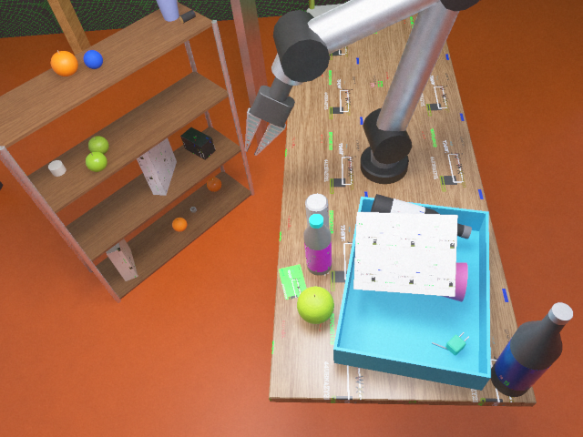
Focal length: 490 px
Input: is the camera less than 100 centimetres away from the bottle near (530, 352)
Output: Yes
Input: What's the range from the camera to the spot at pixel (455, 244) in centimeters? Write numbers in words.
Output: One hundred centimetres
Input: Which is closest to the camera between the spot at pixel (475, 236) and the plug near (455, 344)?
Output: The plug near (455, 344)
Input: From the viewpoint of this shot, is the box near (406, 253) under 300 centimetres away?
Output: Yes
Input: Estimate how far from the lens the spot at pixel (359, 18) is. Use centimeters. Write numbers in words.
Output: Ninety-six centimetres
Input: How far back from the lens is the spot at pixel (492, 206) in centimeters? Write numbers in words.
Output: Two hundred twenty-four centimetres
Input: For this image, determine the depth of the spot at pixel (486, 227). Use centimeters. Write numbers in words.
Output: One hundred fourteen centimetres
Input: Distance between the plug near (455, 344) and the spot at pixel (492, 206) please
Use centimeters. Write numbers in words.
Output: One hundred thirty-eight centimetres
